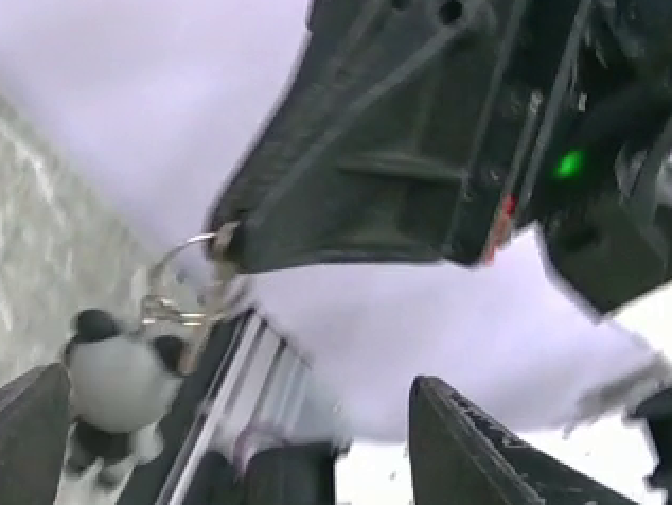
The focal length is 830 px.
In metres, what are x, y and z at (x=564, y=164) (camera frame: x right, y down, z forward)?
(0.087, -0.033, 0.327)

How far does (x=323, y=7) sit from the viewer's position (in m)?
0.213

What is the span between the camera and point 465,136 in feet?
0.736

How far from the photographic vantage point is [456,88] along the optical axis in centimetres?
22.2

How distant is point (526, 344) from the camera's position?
0.825m

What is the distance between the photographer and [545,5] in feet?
0.767

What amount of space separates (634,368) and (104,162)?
21.30 inches

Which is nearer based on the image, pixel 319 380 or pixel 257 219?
pixel 257 219

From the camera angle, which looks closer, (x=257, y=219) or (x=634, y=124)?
(x=257, y=219)

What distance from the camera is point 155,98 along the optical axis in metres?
0.740

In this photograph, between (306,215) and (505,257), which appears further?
(505,257)

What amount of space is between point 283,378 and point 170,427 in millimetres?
176

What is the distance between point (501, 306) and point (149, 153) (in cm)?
36.3

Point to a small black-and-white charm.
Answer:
(115, 378)

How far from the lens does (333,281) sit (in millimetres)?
820

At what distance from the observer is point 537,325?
2.666 ft

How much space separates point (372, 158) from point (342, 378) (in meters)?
0.684

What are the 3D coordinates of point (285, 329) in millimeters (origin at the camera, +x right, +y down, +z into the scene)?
(-54, 81, 859)
